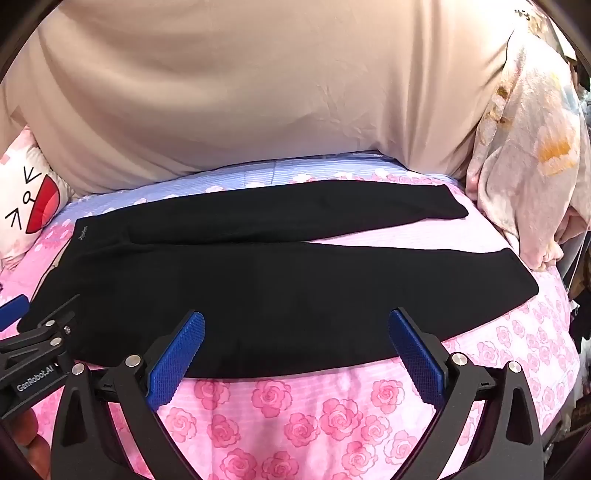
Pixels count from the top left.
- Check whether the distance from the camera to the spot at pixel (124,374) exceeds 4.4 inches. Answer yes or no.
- No
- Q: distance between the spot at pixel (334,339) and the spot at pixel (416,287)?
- 4.9 inches
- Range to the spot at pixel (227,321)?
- 7.7 inches
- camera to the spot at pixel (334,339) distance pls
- 7.6 inches
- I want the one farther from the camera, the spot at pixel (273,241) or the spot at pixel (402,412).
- The spot at pixel (273,241)
